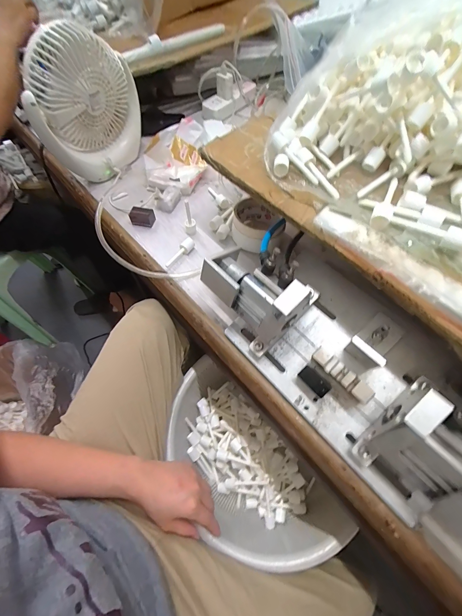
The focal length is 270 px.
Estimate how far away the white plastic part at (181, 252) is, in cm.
44.2
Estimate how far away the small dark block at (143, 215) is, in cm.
48.4
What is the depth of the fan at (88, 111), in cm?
47.7
